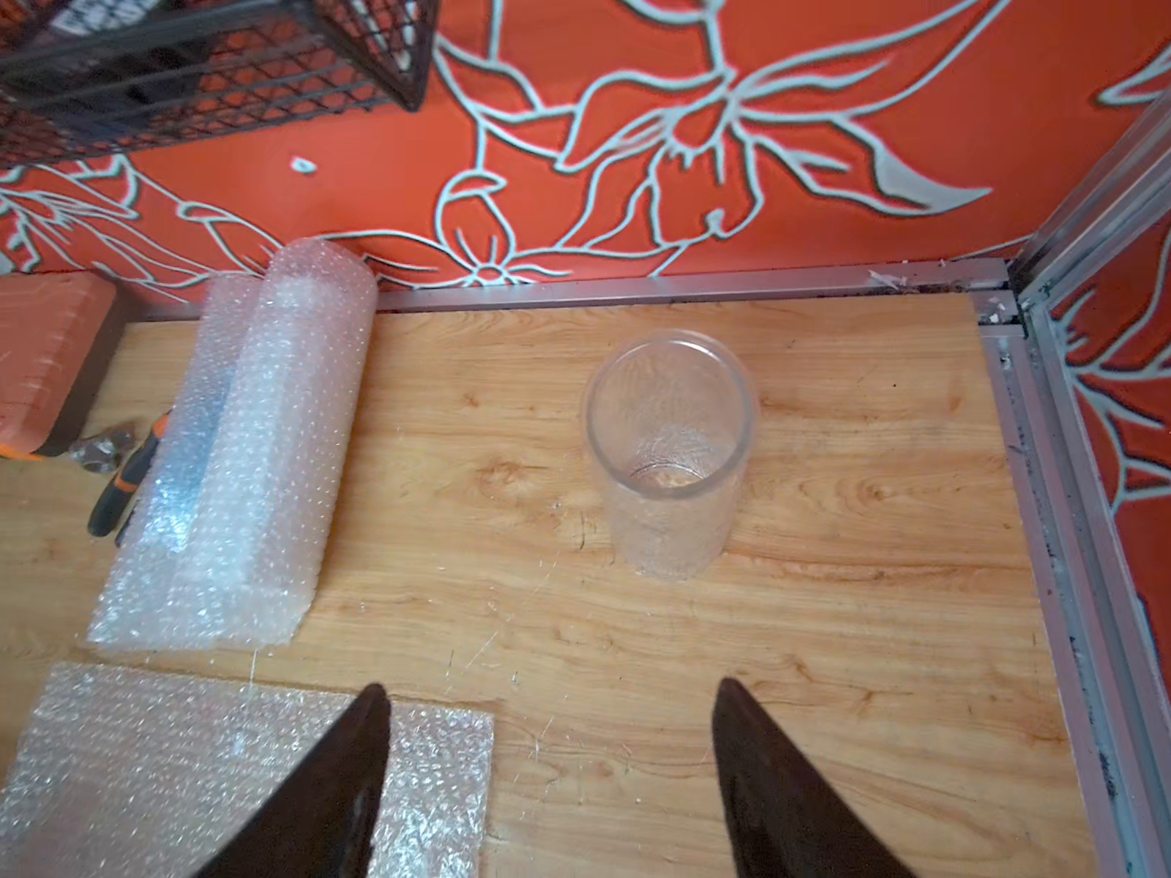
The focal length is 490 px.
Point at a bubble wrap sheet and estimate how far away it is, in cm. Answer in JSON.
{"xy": [214, 574], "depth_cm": 33.8}
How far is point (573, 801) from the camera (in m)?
0.32
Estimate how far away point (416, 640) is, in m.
0.38
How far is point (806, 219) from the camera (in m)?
0.39
